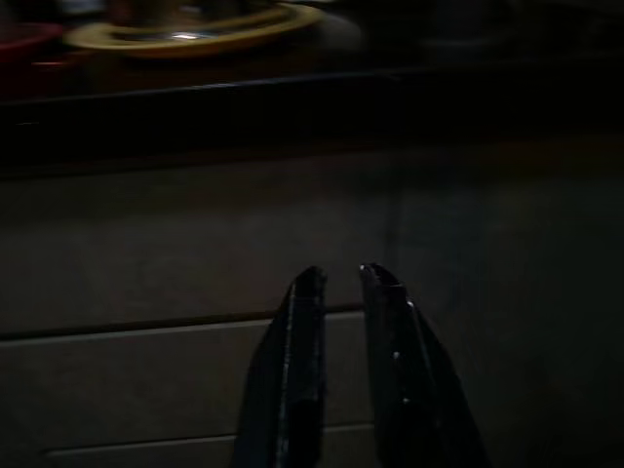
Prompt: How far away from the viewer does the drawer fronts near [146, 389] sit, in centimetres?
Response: It's about 49.5cm away.

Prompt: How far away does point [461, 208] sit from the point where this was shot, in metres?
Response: It's about 0.350m away.

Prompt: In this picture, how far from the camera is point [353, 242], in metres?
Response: 0.366m or so.

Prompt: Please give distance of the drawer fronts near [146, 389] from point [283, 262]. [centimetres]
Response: About 27.2cm.

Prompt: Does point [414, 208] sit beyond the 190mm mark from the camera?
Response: Yes

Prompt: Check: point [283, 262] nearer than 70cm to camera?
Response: Yes

